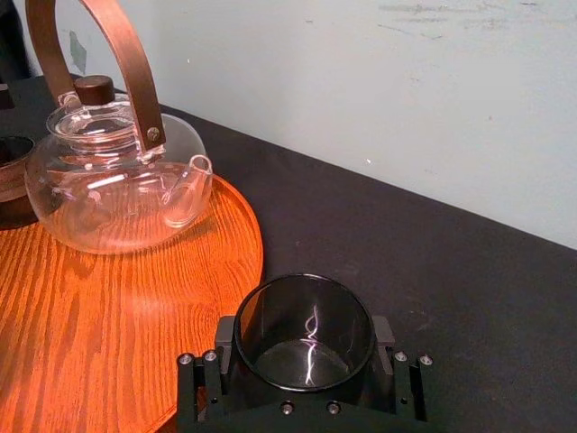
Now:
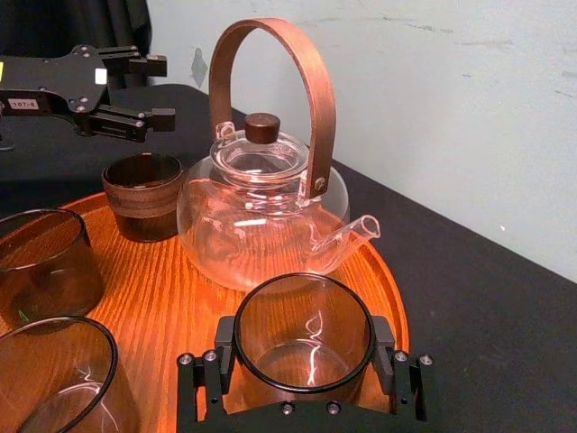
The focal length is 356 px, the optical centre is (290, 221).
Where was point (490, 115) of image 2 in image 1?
[334, 55]
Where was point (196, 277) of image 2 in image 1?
[64, 251]
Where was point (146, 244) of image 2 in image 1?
[12, 230]
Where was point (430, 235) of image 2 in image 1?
[304, 178]
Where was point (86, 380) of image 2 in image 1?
out of view
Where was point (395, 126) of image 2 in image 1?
[263, 81]
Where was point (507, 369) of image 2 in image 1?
[357, 276]
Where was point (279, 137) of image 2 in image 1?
[121, 98]
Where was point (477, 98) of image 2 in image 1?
[321, 42]
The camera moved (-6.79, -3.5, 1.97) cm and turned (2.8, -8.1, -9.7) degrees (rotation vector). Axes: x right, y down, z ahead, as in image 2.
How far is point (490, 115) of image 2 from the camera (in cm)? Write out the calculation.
Same point in image 1: (334, 55)
Lens distortion: small
With the camera's turn undone = (334, 55) rotated by (-2.8, 8.1, 9.7) degrees = (411, 85)
Shift in x = 411 - 490 = -79 px
Pixels from centre = 411 - 290 = 121 px
Depth = (focal length × move right - pixels from centre × move ahead) / shift = (356 × (-6.79) - 121 × 1.97) / (-79) = (-2417.24 - 238.37) / (-79) = -2655.61 / (-79) = 33.6 cm
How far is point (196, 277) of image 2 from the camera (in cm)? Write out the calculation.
Same point in image 1: (64, 251)
Lens distortion: small
With the camera's turn undone = (64, 251) rotated by (-2.8, 8.1, 9.7) degrees = (125, 234)
Shift in x = 125 - 196 = -71 px
Pixels from centre = 125 - 290 = -165 px
Depth = (focal length × move right - pixels from centre × move ahead) / shift = (356 × (-6.79) - (-165) × 1.97) / (-71) = (-2417.24 - (-325.05)) / (-71) = -2092.19 / (-71) = 29.5 cm
